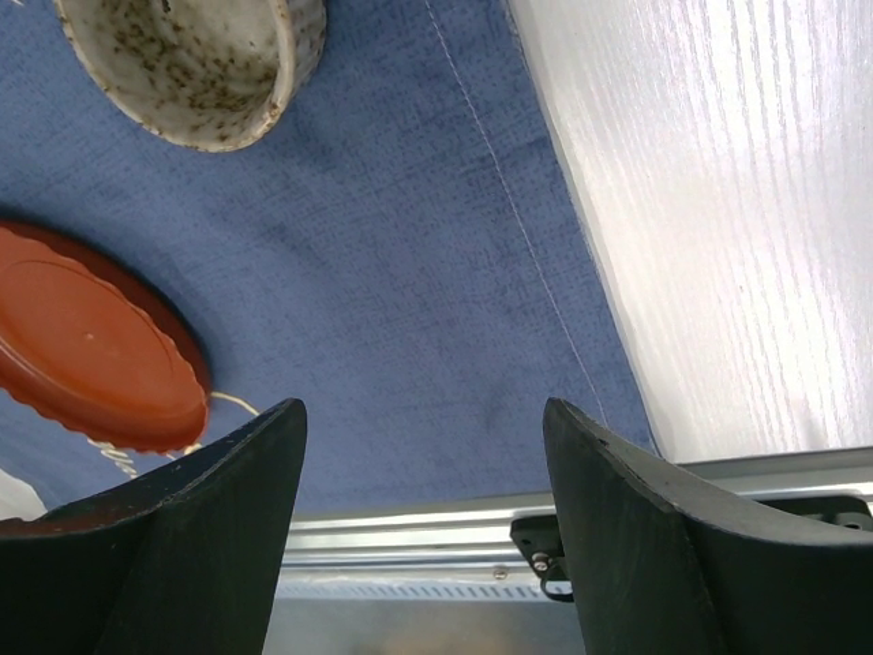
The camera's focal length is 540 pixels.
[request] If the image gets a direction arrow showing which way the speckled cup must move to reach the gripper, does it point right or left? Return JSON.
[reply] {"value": "right"}
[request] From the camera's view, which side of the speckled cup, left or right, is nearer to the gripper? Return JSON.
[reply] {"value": "right"}
